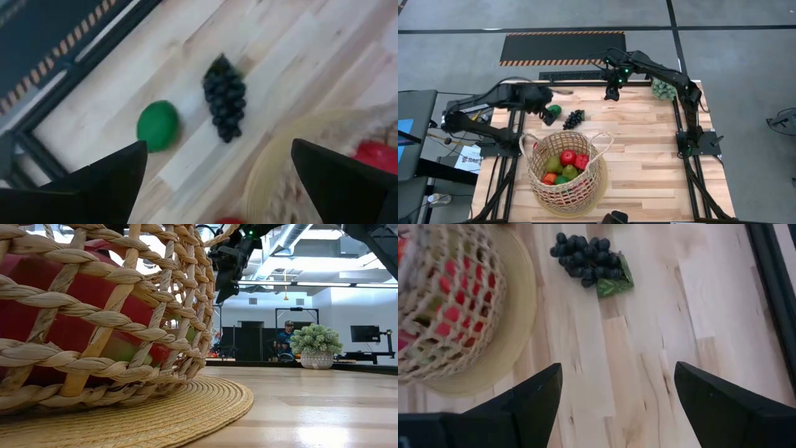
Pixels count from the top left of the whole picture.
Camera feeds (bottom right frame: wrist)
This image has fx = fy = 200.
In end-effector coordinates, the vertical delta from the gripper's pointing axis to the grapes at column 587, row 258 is 6 cm up.
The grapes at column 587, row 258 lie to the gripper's left.
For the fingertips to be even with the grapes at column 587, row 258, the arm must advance 22 cm.
